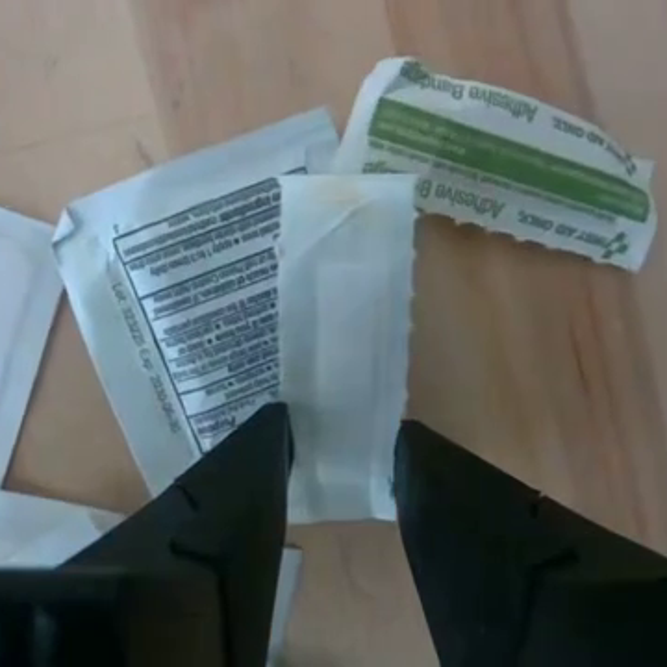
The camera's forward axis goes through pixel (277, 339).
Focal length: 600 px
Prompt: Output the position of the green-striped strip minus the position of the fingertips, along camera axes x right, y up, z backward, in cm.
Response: 1.0, 5.2, 1.7

